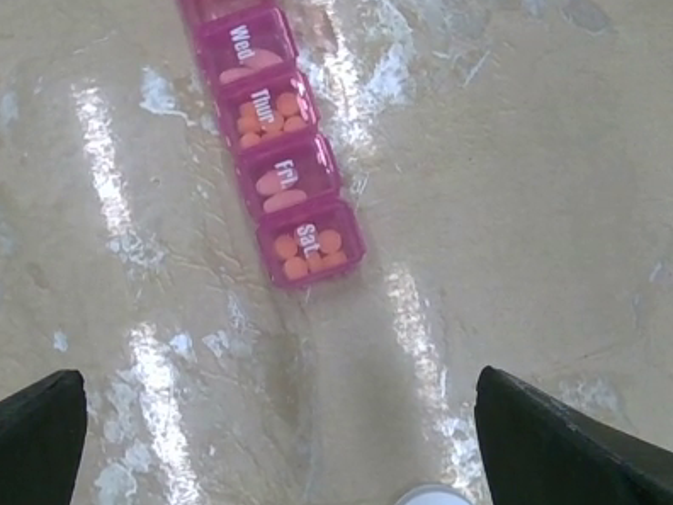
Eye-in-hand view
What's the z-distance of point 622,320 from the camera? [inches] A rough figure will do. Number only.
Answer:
11
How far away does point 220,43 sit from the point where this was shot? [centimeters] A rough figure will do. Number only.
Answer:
28
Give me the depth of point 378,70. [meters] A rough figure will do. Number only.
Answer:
0.30
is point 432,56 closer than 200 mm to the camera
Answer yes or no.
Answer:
No
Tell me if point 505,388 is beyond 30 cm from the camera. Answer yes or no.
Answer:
No
